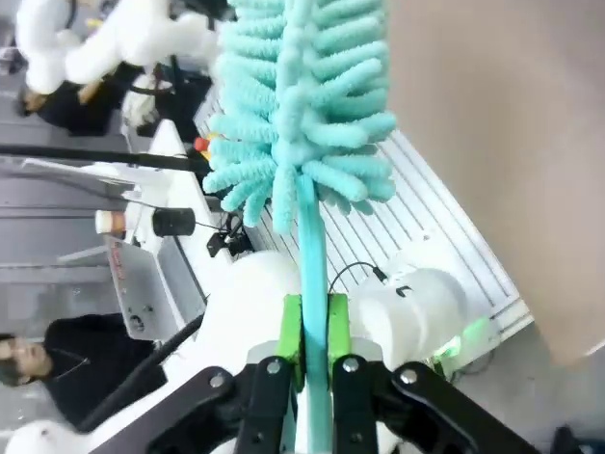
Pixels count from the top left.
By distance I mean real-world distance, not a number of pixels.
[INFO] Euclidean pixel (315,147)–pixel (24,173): 4.413 metres
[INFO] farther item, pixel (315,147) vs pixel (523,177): pixel (523,177)
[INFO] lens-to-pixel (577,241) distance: 0.311 metres
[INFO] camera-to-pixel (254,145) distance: 0.125 metres
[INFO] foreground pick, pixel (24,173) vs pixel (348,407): pixel (348,407)
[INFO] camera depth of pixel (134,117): 2.023 metres
